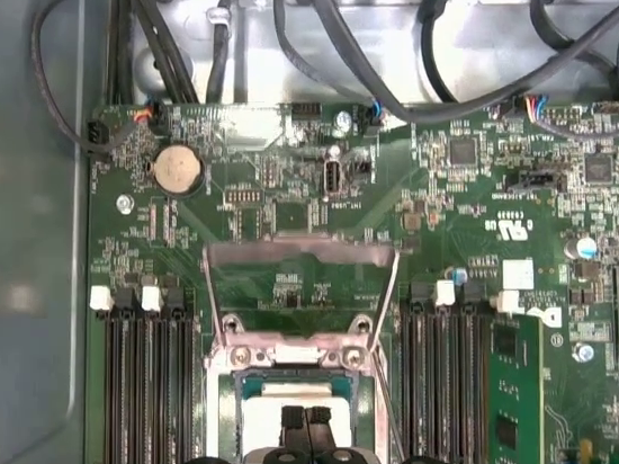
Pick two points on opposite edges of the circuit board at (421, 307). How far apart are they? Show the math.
Real size ≈ 21.8 cm
Opposite edges: (90, 301), (617, 312)
Size in the image = sqrt((617 - 90)^2 + (312 - 301)^2) = 527 px
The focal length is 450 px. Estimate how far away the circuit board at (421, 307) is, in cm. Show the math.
Distance = focal length * real size / size in the image = 450 * 21.8 / 527 = 18.6 cm
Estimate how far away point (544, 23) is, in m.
0.181
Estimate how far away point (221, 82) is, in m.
0.212
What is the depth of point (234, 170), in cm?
19.4
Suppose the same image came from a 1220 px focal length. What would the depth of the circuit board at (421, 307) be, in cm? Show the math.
Distance = focal length * real size / size in the image = 1220 * 21.8 / 527 = 50.5 cm
